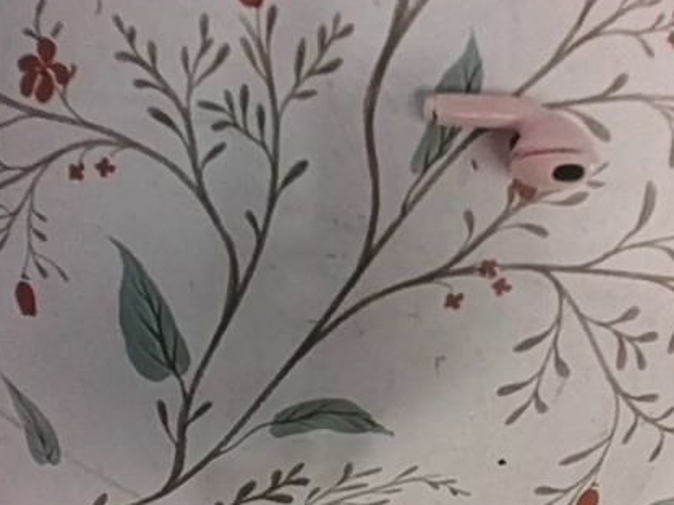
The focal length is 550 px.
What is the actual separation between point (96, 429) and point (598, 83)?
0.446ft

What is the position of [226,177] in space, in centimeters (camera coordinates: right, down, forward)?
(-2.1, -1.5, 10.5)

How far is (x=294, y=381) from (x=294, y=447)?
1.7cm

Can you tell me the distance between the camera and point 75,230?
10.7cm

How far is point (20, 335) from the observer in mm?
113

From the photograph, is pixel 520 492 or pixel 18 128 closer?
pixel 18 128

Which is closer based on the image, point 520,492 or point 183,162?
point 183,162

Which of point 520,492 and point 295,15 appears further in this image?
point 520,492

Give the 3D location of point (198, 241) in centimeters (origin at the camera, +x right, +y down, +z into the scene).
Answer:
(-2.8, -0.2, 10.8)

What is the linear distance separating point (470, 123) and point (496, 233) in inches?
0.92

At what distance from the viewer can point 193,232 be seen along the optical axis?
10.8cm

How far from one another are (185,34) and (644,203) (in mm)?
101

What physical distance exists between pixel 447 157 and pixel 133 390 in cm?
8.4

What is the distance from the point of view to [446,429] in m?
0.119

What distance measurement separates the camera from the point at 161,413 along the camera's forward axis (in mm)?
118

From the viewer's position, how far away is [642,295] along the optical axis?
0.112 metres

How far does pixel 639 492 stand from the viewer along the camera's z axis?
0.414ft

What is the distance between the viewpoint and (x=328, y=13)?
3.85 inches

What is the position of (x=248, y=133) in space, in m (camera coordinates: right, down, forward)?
(-0.017, -0.023, 0.103)

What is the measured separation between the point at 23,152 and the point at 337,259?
0.070 m

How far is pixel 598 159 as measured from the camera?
10.5 cm
